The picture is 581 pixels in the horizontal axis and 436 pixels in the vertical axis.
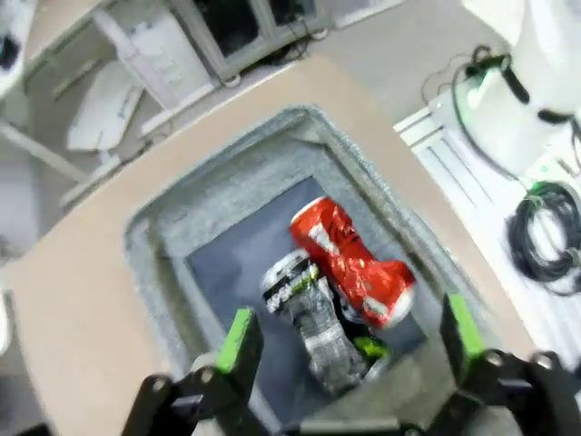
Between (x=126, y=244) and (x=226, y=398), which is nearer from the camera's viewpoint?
(x=226, y=398)

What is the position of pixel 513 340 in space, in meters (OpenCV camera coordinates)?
(0.227, 0.119, 0.267)

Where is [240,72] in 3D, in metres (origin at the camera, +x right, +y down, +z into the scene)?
(-0.246, -0.729, 1.468)

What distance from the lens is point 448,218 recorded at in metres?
0.312

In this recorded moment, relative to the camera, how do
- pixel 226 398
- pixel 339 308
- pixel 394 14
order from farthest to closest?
1. pixel 394 14
2. pixel 339 308
3. pixel 226 398

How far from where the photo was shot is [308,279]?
0.870ft

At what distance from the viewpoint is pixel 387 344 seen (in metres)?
0.283

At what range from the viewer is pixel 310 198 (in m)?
0.335

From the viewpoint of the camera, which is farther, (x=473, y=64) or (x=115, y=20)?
(x=115, y=20)

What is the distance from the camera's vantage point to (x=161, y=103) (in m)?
1.404

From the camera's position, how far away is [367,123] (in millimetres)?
354

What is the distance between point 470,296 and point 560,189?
353 millimetres

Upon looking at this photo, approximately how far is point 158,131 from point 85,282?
1.273 m

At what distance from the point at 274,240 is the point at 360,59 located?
1336mm

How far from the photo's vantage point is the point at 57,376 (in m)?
0.336

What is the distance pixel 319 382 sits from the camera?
0.930 ft

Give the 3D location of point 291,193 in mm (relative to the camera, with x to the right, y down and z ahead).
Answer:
(1, -31, 340)

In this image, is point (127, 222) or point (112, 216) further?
point (112, 216)

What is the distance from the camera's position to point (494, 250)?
41.6 cm

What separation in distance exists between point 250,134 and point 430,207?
0.194 meters

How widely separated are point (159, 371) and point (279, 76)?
0.381m

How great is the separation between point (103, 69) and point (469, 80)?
205.3cm

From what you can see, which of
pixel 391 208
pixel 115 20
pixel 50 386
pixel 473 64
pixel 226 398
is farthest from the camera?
pixel 115 20
